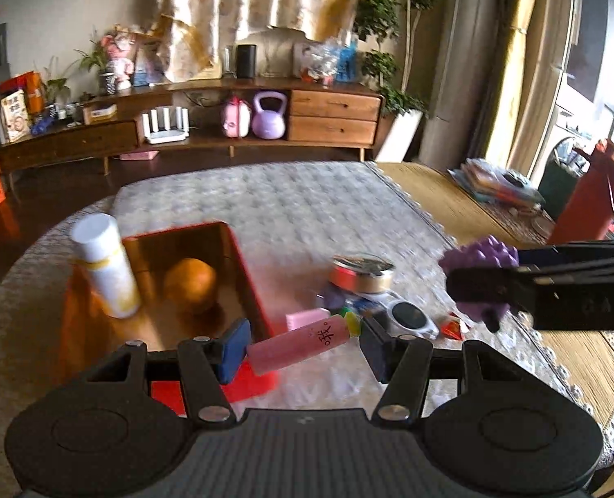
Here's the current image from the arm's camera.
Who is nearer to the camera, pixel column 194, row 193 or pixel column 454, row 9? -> pixel column 194, row 193
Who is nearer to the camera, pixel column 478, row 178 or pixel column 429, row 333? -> pixel column 429, row 333
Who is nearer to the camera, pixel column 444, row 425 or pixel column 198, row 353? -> pixel column 444, row 425
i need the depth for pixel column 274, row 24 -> 132.1 centimeters
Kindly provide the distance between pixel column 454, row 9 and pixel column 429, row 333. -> 188.0 centimeters
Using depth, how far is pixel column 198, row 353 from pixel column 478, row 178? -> 69.0 centimeters
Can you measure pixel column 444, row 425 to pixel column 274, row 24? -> 179.5 centimeters
